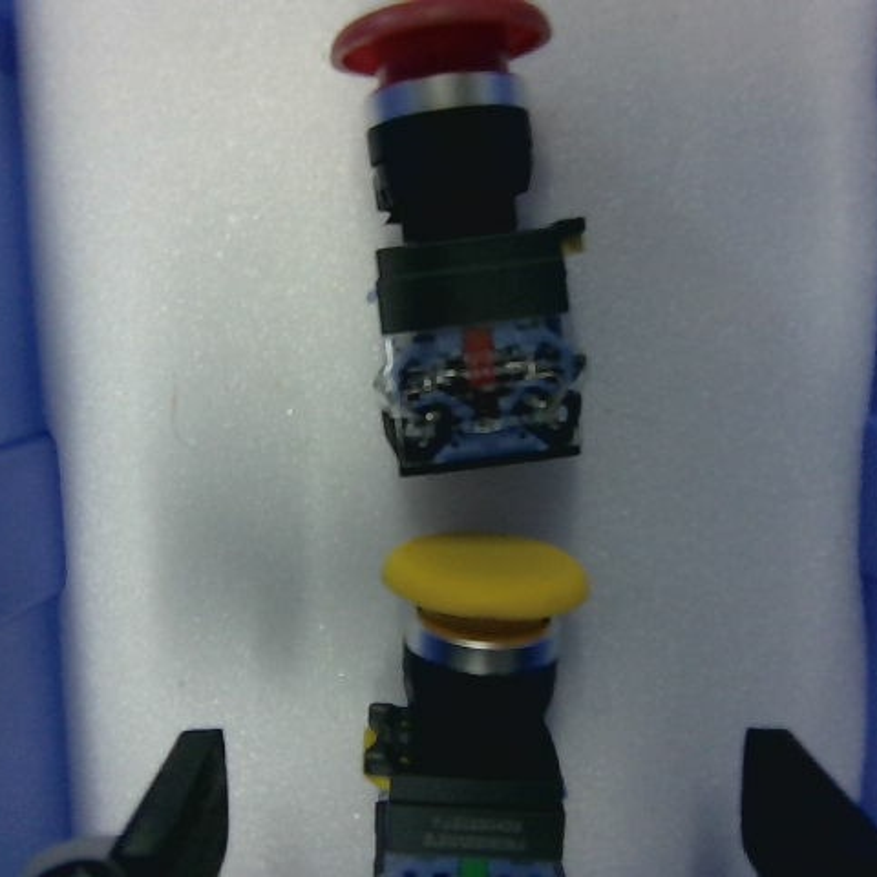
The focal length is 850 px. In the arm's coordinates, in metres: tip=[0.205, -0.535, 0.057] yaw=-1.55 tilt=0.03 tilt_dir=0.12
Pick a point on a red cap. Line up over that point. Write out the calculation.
Red cap: at (419, 37)
Where the gripper would land: (492, 745)
Error right in the picture: about -0.010 m
Error up in the picture: about 0.124 m
Picture right, in the arm's axes = (cos(yaw), sin(yaw)) = (cos(-1.55), sin(-1.55)) = (0.021, -1.000)
Picture up, in the arm's axes = (-sin(yaw), cos(yaw)) = (1.000, 0.021)
Move = error right * picture right + error up * picture up = -0.010 * (0.021, -1.000) + 0.124 * (1.000, 0.021) = (0.124, 0.013) m
Target = tip + move = (0.205, -0.535) + (0.124, 0.013) = (0.329, -0.522) m
Distance to move = sqrt(0.124^2 + 0.013^2) = 0.125 m
Lined up to begin with (within 0.02 m)? 0.125 >= 0.02, so no
